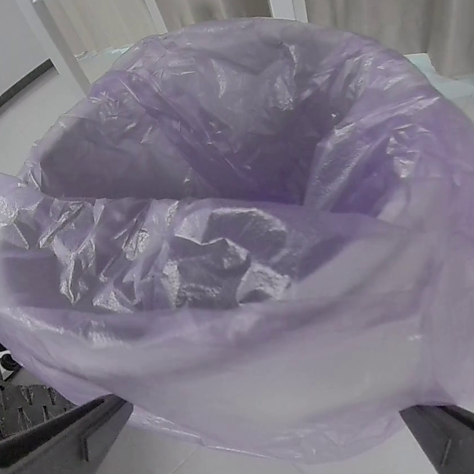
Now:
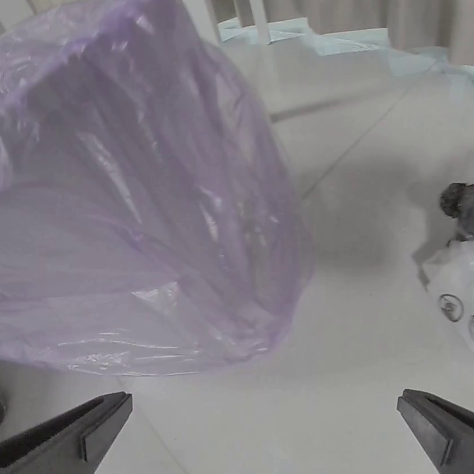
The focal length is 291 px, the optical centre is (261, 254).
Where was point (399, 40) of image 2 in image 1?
[445, 67]
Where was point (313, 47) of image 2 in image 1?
hidden
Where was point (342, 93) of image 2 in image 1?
hidden
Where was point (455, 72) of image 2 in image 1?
out of view
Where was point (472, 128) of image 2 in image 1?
out of view
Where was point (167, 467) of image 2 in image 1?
out of view
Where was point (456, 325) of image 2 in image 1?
out of view
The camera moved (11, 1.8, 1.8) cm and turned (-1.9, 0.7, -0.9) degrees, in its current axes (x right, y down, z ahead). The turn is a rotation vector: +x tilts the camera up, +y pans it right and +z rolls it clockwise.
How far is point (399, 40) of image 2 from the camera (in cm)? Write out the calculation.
Match in image 1: (445, 67)
Lens distortion: too large to triangulate
Depth by eye ≈ 43.0 cm
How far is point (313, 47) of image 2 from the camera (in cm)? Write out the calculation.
Match in image 1: hidden, so can't triangulate
Depth by eye ≈ 56.5 cm
